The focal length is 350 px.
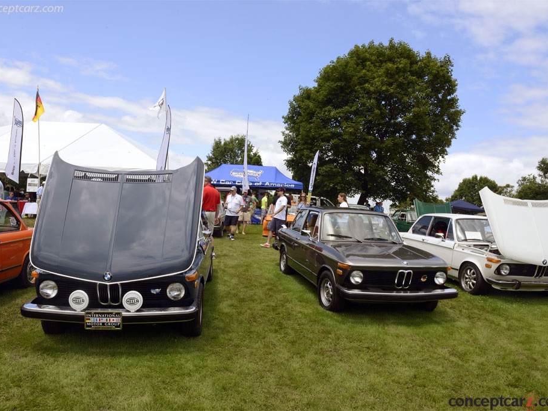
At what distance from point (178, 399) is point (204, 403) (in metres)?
0.24

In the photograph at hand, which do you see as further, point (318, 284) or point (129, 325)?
point (318, 284)

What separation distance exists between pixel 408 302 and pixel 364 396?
2422 millimetres

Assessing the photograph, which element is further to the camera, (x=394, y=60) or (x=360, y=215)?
(x=394, y=60)

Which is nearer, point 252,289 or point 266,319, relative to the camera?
point 266,319

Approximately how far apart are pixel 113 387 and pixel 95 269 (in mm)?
1219

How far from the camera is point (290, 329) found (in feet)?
15.8

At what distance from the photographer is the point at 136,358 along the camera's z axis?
12.4 feet

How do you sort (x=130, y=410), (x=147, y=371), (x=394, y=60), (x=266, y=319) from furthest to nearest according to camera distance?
(x=394, y=60), (x=266, y=319), (x=147, y=371), (x=130, y=410)

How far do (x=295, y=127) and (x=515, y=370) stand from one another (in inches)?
1028

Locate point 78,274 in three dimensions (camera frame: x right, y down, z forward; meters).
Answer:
(-2.10, 0.74, 3.75)

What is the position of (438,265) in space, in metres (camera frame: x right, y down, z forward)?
(2.51, 0.91, 5.33)

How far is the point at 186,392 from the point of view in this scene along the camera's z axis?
3.23m

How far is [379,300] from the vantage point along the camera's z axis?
5001mm

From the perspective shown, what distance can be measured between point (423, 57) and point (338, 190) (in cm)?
1114

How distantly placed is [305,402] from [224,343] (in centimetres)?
140

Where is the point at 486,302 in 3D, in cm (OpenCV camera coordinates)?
(395, 180, 651)

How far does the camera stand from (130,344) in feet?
13.4

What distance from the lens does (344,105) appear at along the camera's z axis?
2551 centimetres

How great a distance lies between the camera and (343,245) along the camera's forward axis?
6046mm

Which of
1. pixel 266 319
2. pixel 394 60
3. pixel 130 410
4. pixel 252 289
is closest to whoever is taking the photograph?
pixel 130 410

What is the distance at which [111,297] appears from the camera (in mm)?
3795

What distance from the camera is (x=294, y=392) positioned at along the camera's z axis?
11.0ft
